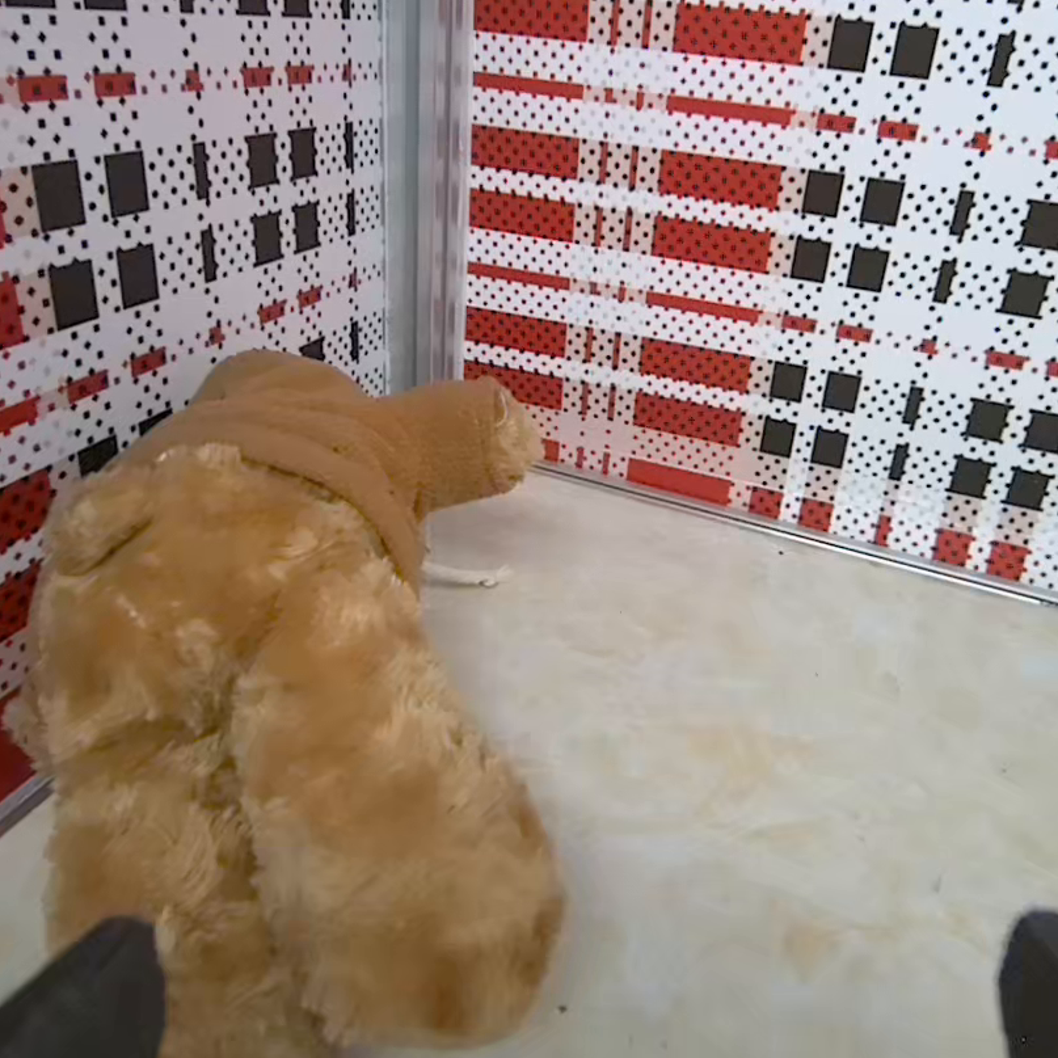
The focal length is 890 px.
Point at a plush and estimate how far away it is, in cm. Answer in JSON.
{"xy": [294, 810], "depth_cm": 19.8}
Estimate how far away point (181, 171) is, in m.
0.369
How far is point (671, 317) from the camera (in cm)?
52.8
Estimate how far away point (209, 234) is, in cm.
39.2
